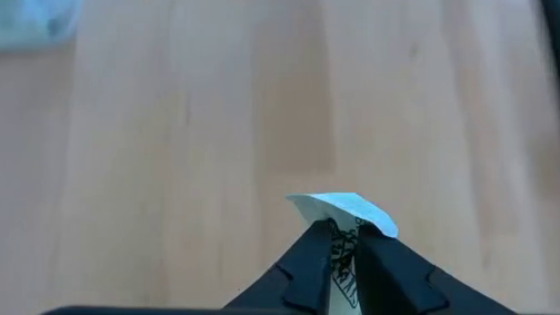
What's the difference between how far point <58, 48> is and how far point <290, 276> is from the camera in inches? 5.0
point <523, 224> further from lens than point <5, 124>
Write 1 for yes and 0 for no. 1
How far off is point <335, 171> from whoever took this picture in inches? 8.2
